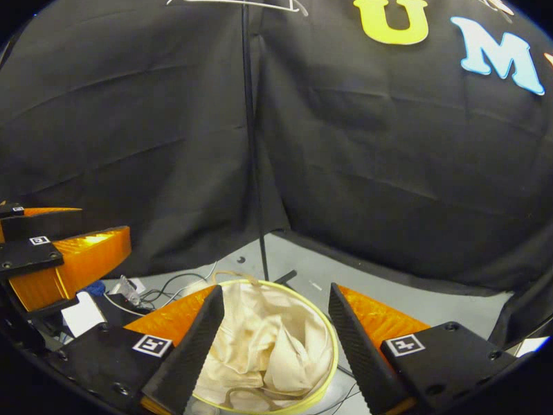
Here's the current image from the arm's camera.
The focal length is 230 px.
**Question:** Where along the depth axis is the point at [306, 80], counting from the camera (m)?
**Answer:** That's 0.789 m.

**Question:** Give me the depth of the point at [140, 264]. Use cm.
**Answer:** 91.9 cm, roughly.

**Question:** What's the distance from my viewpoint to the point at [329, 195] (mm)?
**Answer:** Its depth is about 1007 mm.

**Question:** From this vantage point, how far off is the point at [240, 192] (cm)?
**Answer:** Estimated at 114.3 cm.

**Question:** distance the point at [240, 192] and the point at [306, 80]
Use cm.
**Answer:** Straight line: 70.5 cm.

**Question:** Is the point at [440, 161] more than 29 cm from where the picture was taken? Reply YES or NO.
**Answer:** YES

